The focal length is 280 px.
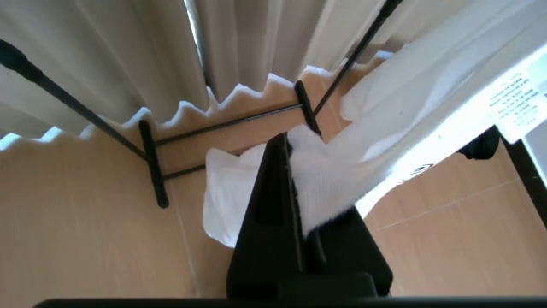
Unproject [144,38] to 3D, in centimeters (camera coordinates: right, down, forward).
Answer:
(-37.4, -33.8, 81.3)

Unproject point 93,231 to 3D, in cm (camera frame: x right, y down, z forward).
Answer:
(-73.4, 31.7, 114.1)

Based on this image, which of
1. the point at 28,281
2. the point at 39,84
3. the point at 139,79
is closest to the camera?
the point at 39,84

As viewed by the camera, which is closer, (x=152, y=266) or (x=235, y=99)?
(x=152, y=266)

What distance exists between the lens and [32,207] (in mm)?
1149

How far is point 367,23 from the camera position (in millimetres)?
1072

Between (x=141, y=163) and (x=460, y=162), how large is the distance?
1532mm

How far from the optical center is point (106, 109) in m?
1.09

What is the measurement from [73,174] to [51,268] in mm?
379

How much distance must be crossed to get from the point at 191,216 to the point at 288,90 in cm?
74.6

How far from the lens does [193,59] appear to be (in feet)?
3.01

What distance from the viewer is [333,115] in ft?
4.52

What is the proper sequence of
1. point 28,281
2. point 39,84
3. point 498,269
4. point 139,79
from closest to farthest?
point 39,84 < point 139,79 < point 28,281 < point 498,269

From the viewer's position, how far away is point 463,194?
4.451ft

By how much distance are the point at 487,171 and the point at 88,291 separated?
1890 millimetres

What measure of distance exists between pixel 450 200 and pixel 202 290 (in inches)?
47.59

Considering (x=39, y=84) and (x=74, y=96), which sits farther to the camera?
(x=74, y=96)

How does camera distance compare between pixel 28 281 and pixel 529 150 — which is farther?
pixel 529 150

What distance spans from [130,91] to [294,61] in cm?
67.1

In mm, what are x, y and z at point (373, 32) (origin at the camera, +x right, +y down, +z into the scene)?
(258, -307, 703)

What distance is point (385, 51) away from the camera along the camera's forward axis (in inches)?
57.81

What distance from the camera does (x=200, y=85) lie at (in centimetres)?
106.3

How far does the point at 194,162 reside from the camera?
1249mm
